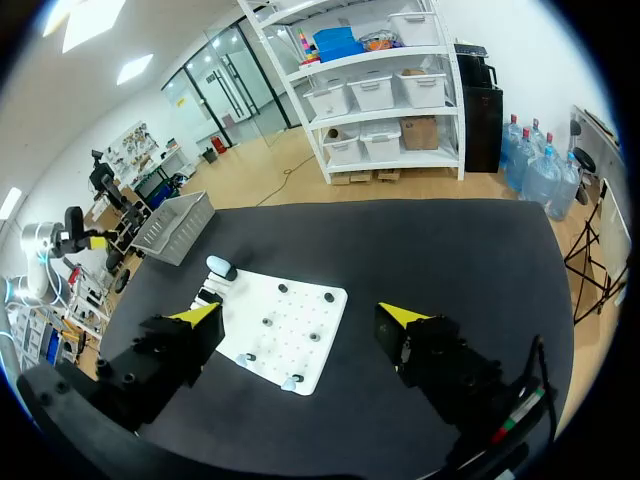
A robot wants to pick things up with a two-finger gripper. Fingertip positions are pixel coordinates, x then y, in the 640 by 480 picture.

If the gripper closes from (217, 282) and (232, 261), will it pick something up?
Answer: Yes

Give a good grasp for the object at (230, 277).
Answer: [[219, 282], [230, 261]]

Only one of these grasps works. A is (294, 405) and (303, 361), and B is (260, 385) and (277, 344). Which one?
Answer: A

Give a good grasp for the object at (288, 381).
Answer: [[284, 380], [309, 385]]

